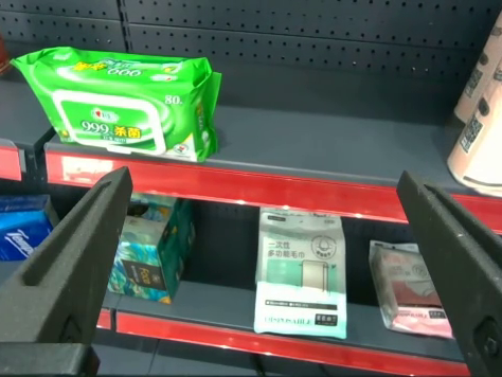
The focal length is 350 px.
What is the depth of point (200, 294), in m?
0.673
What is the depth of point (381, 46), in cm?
53.6
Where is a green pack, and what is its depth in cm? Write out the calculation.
Position in the image: (129, 102)
Endpoints: (38, 97), (213, 110)
Apparent span = sqrt((213 - 38)^2 + (110 - 97)^2) = 175 px
Real span: about 17.3 cm
Depth = focal length * real span / apparent span = 350 * 17.3 / 175 = 34.6 cm
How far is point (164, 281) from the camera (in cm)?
59.5
